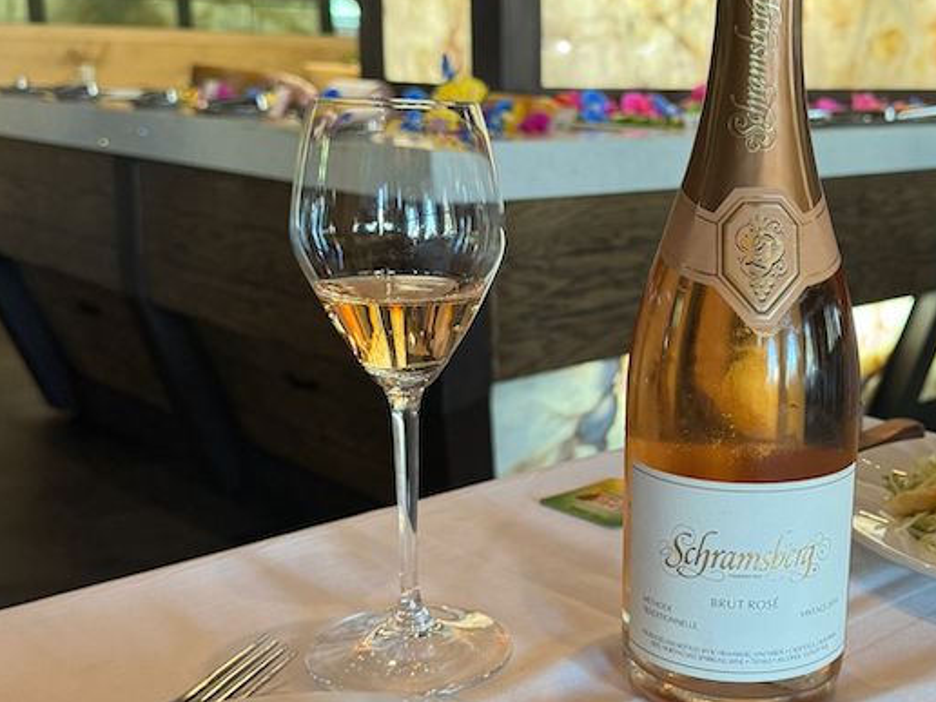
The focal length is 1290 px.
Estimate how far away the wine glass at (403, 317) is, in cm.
68.8
